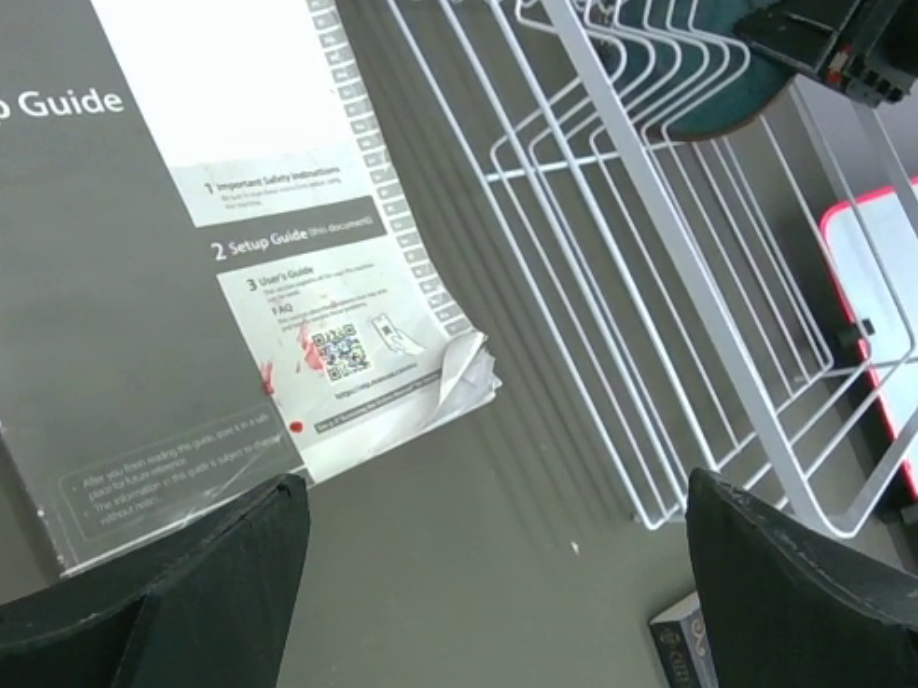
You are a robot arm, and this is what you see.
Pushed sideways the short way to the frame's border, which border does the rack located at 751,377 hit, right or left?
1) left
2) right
2

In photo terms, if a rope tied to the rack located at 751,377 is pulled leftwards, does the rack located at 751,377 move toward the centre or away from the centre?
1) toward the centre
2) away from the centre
1

